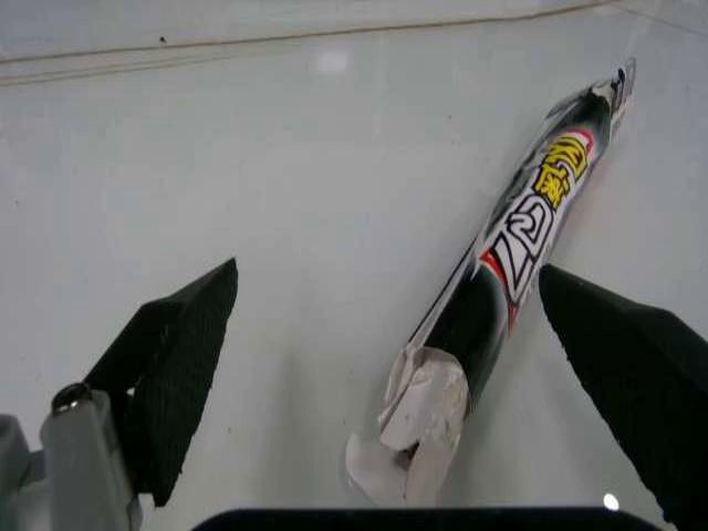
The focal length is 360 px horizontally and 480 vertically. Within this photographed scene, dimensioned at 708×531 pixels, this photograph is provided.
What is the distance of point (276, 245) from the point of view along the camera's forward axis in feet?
0.571

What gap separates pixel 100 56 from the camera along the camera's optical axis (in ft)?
0.928

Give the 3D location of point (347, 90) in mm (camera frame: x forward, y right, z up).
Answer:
(242, -1, 91)

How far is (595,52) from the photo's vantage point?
255 mm

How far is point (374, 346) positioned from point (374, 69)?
6.77 inches

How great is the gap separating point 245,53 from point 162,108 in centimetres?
7.2

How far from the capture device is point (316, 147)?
0.211 m

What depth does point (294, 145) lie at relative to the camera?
213mm

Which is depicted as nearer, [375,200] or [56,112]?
[375,200]

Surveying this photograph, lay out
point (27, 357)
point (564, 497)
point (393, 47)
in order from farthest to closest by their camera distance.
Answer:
1. point (393, 47)
2. point (27, 357)
3. point (564, 497)

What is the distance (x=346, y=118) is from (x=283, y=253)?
0.296 feet

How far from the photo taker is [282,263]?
168mm

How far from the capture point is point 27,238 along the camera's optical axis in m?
0.183

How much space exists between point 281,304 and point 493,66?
20.2cm

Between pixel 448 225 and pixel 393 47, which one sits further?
pixel 393 47

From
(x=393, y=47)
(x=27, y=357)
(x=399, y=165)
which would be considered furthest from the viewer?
(x=393, y=47)

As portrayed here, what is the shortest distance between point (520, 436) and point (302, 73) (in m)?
0.220

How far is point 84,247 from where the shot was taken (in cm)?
17.8

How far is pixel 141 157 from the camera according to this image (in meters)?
0.214

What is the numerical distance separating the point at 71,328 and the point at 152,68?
180 millimetres

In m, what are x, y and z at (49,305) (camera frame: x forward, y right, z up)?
(0.160, -0.137, -0.013)

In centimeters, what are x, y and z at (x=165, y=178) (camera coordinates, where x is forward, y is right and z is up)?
(20.3, -10.5, 3.8)

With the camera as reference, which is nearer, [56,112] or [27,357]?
[27,357]
